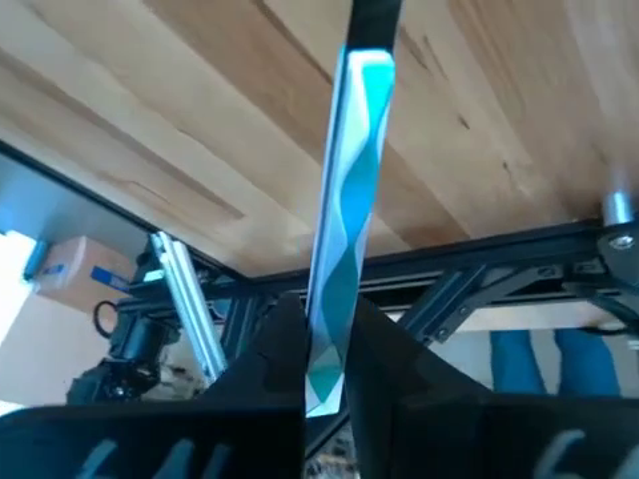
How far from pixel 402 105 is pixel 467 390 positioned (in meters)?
0.164

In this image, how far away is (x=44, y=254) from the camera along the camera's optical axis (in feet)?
11.153

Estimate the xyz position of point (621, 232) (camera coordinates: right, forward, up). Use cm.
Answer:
(15.2, 22.9, 0.4)

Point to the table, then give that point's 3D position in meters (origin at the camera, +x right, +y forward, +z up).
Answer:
(490, 120), at (0.078, 0.204, 0.054)

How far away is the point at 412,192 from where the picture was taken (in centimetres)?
26.3

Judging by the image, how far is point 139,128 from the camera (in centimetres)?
24.6

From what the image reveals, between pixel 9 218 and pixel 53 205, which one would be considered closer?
pixel 53 205

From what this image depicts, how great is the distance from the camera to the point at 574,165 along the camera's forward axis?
0.222 metres

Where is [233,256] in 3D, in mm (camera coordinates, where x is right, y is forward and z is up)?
(-79, 394, -15)

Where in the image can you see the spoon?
(341,253)

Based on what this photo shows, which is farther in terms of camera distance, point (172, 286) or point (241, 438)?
point (172, 286)

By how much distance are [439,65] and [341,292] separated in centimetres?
13.6

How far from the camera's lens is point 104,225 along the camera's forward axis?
287.9cm

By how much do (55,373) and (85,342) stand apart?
31.1cm

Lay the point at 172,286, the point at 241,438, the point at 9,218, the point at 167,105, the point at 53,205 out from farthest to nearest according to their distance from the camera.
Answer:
the point at 9,218, the point at 53,205, the point at 172,286, the point at 167,105, the point at 241,438

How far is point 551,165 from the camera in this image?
22.4 cm

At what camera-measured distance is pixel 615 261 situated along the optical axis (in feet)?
0.799

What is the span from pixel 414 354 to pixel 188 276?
13.72 inches

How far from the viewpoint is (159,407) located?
0.035 metres
